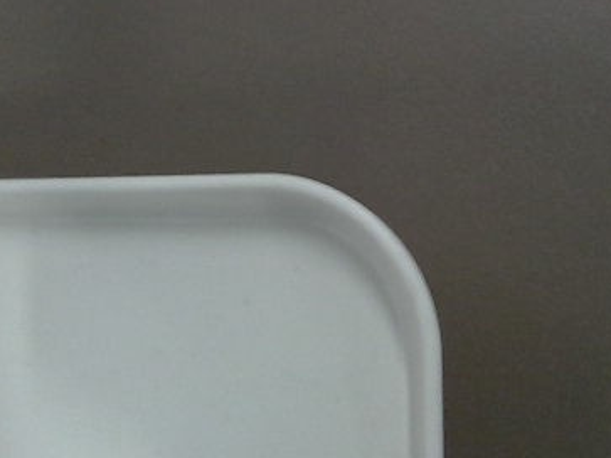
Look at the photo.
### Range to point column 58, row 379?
16.8 cm

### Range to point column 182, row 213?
16.6 cm

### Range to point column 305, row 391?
15.7 cm

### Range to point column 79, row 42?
23.4 cm

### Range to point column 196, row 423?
16.1 cm

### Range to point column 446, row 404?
21.0 cm

